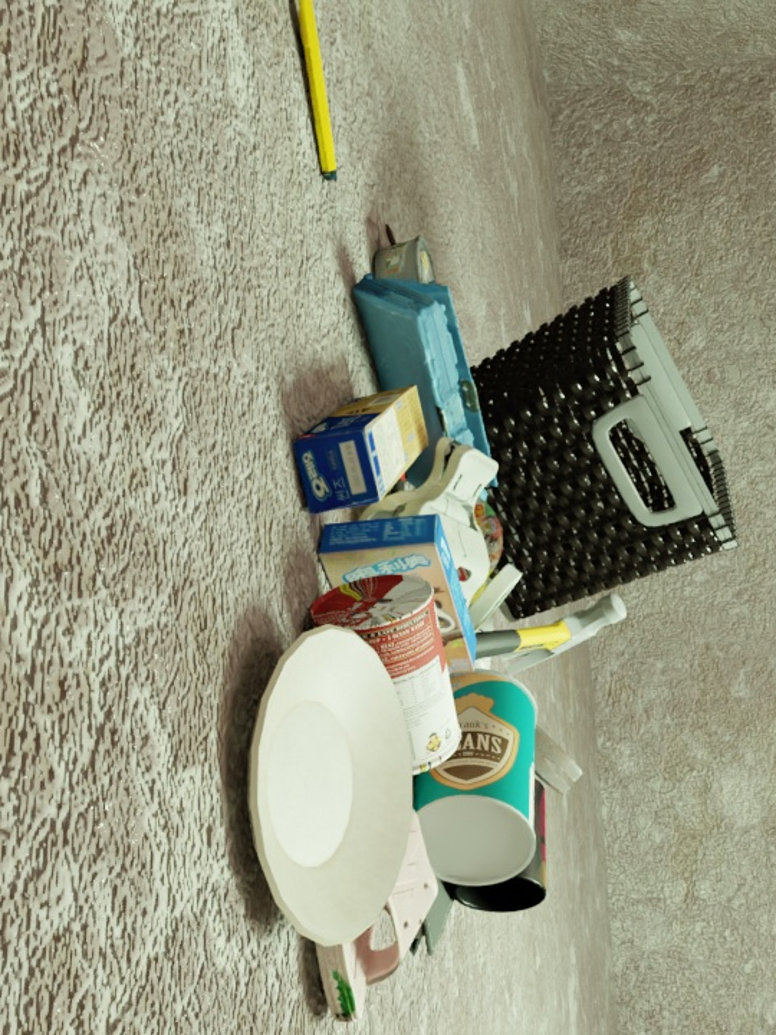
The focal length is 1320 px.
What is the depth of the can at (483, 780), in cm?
106.5
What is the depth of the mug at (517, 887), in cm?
114.7
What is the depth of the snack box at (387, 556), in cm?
99.0
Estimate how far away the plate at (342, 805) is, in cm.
80.1
